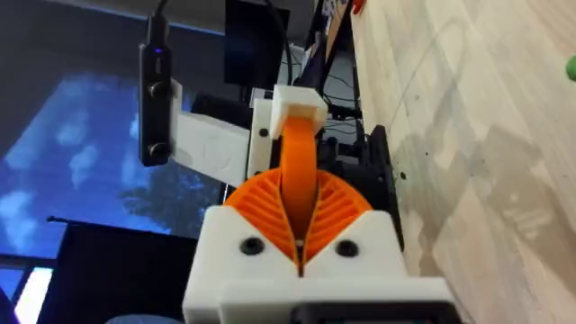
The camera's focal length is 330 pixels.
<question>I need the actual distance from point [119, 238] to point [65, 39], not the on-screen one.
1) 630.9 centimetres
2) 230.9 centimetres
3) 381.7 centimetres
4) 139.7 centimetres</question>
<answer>2)</answer>
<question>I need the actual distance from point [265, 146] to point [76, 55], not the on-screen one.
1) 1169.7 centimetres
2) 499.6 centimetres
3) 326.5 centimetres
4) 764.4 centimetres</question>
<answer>3)</answer>
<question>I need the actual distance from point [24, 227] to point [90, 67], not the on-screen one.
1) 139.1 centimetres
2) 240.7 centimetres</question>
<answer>1)</answer>
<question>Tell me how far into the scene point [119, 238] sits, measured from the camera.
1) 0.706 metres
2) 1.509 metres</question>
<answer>2)</answer>
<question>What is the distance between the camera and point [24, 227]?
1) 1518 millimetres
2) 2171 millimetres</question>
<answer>2)</answer>
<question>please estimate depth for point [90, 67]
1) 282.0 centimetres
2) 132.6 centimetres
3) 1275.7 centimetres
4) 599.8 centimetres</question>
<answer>1)</answer>
